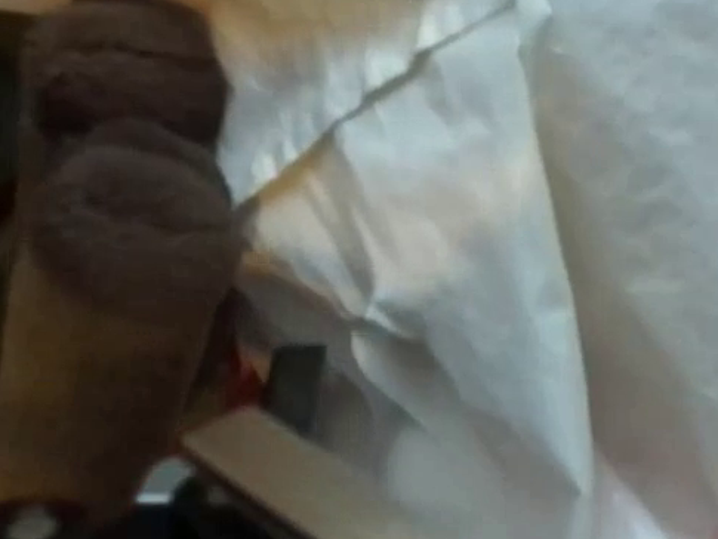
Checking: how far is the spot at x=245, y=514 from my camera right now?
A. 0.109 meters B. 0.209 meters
A. 0.109 meters
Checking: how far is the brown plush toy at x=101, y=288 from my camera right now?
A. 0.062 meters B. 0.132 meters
B. 0.132 meters
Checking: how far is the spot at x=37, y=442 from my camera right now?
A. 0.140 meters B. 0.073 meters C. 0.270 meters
A. 0.140 meters
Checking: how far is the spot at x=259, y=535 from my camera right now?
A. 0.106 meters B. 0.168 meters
A. 0.106 meters
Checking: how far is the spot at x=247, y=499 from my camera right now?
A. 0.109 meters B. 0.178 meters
A. 0.109 meters
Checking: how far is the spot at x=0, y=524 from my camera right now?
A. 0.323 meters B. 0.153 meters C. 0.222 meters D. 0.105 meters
D. 0.105 meters
